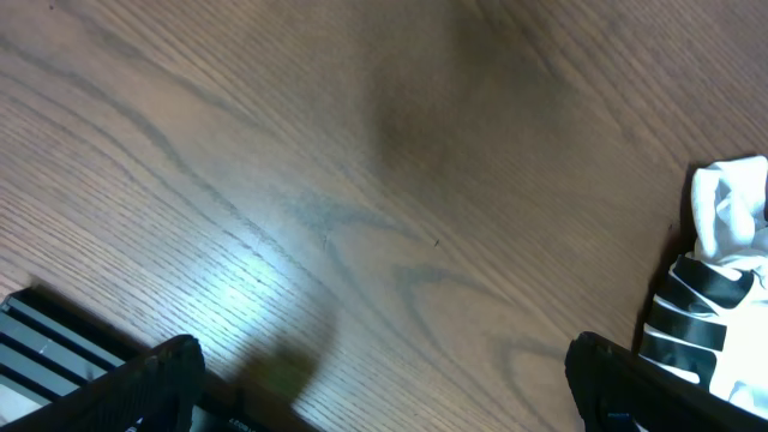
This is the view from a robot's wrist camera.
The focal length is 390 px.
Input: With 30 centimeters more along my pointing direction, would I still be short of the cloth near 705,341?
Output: no
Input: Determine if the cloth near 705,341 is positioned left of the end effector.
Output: no
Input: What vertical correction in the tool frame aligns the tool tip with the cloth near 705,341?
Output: 17.5 centimeters down
